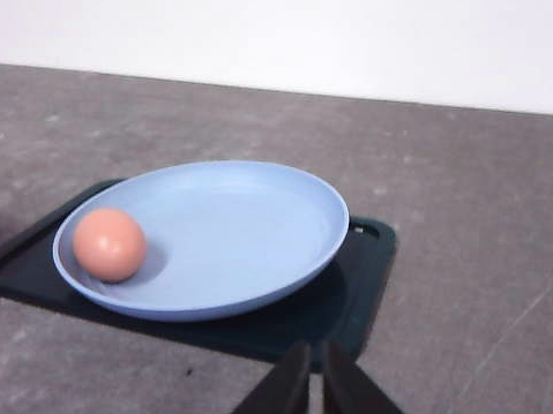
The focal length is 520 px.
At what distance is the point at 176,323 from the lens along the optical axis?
31.3 cm

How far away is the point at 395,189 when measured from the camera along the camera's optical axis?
477 millimetres

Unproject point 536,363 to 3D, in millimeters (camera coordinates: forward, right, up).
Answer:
(284, 147, -89)

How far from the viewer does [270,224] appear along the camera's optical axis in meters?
0.401

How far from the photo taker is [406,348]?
0.977ft

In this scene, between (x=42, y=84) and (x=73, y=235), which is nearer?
(x=73, y=235)

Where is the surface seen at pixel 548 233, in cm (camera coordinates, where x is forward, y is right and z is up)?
(40.4, 21.8, -2.1)

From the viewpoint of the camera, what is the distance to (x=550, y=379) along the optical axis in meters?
0.273

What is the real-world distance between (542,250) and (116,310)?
304mm

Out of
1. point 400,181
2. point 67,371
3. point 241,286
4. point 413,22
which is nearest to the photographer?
point 67,371

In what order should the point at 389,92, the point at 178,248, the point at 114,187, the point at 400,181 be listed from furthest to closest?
the point at 389,92 → the point at 400,181 → the point at 114,187 → the point at 178,248

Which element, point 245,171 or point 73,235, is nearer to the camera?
point 73,235

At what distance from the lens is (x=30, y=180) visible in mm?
501

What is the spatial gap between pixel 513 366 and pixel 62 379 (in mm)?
247

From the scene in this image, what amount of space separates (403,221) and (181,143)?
271mm

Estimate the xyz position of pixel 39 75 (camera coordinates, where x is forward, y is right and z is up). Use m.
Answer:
(0.817, -0.350, 0.195)

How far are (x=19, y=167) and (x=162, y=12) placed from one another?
1.105 feet

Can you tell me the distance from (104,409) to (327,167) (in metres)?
0.321

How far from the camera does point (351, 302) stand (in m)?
0.329

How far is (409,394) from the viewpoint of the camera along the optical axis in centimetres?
26.8

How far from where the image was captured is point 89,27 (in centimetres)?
79.9

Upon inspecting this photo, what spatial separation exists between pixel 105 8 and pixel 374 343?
66.8 centimetres

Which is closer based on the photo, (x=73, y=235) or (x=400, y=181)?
(x=73, y=235)
